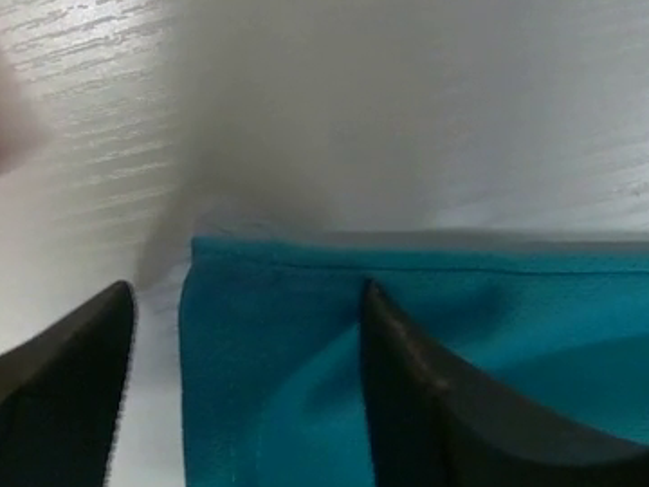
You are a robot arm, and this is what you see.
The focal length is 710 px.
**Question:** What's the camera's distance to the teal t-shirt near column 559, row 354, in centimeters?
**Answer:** around 15.1 centimeters

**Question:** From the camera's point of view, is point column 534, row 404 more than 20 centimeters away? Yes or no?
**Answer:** no

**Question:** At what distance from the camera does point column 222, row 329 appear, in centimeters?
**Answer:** around 14.7 centimeters

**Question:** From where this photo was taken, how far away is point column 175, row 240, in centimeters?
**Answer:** around 14.8 centimeters

